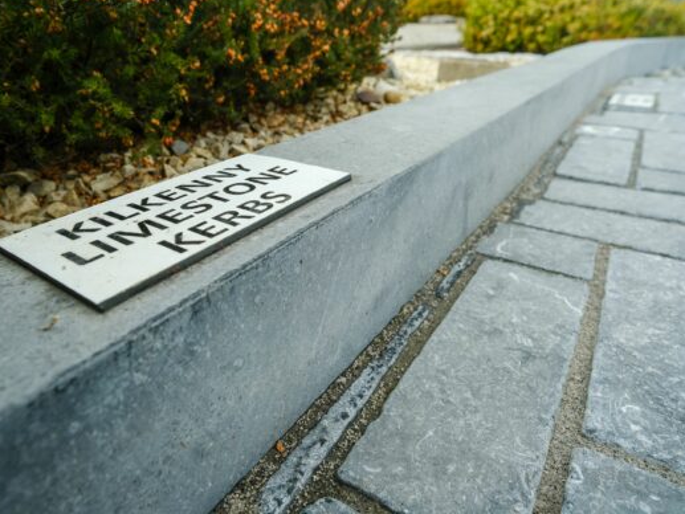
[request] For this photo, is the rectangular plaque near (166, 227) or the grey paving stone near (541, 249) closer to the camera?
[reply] Going with the rectangular plaque.
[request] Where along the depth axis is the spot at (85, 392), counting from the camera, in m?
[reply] Roughly 0.341 metres from the viewpoint.
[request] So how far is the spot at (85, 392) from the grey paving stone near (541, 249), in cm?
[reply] Looks like 65.5 centimetres.
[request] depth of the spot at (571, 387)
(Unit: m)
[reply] Estimated at 0.558 metres.
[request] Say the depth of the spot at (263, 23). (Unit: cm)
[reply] Approximately 83.6 centimetres.
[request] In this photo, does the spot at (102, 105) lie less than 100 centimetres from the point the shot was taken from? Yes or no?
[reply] Yes
